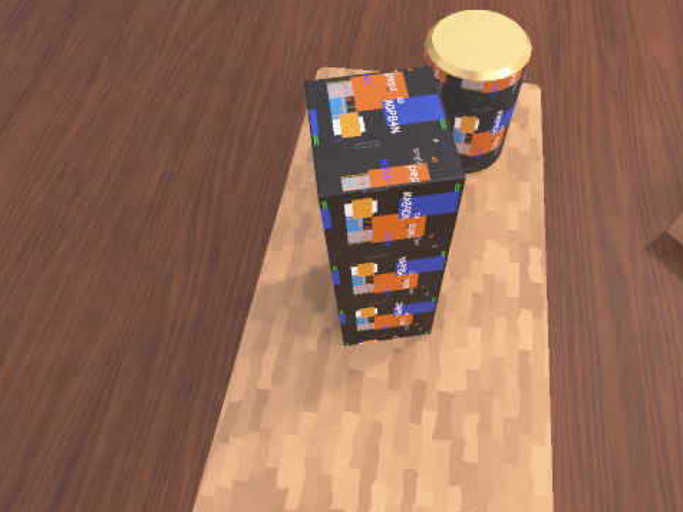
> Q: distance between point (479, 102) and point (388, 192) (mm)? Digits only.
184
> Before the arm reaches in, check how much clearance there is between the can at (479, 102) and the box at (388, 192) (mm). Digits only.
80
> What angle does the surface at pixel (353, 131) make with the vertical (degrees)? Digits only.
90
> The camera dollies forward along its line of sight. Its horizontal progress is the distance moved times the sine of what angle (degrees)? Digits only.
29
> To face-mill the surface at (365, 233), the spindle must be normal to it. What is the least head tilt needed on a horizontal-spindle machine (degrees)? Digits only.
0
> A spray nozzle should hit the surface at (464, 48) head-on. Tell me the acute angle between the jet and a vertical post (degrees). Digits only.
0
